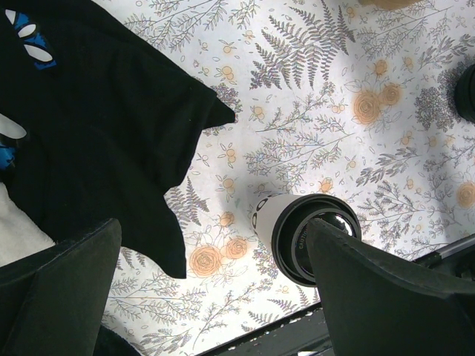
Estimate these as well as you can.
Tell me the sideways distance I'd have to cover to line up with the black cloth @ x=114, y=113. Left: 10.3cm.
Along the approach direction, how far is the black cloth @ x=114, y=113 past the fingertips? 17.5cm.
At what distance from the camera does the cup @ x=284, y=211 appear? 29.3cm.
